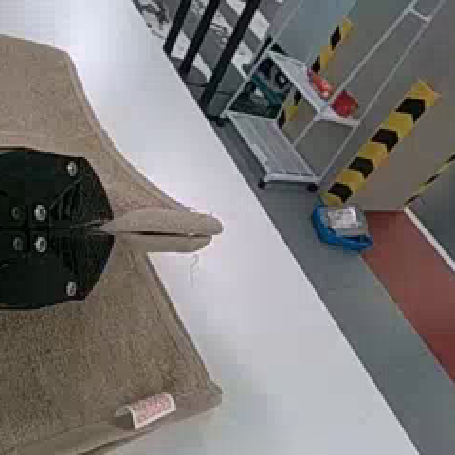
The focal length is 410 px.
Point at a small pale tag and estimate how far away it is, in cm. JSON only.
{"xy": [137, 414], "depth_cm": 24.3}
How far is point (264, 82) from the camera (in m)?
2.686
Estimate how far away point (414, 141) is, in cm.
218.5
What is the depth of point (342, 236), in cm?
207.1
